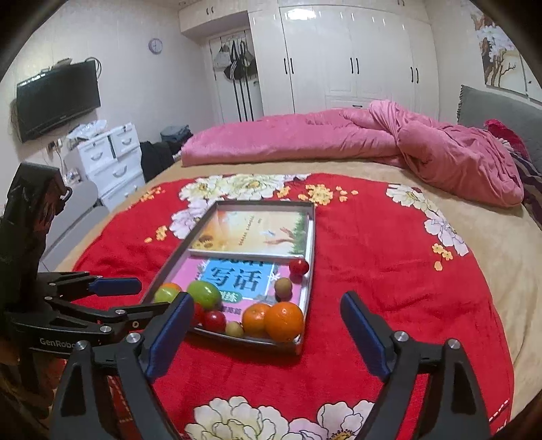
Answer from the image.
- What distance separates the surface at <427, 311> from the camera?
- Measured from the camera, the surface at <427, 311> is 0.209 meters away.
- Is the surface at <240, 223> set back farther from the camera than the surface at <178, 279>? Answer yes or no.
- Yes
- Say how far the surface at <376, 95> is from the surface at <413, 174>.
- The estimated distance from the surface at <413, 174> to the surface at <376, 95> is 2.147 meters.
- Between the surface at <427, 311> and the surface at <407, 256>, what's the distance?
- The surface at <427, 311> and the surface at <407, 256> sit about 0.106 meters from each other.
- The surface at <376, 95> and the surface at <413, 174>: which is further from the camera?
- Looking at the surface at <376, 95> and the surface at <413, 174>, the one further back is the surface at <376, 95>.
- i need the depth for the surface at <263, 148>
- Seen from the camera, the surface at <263, 148> lies at a depth of 0.739 meters.
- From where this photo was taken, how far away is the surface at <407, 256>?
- The distance between the camera and the surface at <407, 256> comes out to 0.289 meters.
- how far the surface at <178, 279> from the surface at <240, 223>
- From the surface at <178, 279> to the surface at <240, 223> it is 0.168 meters.
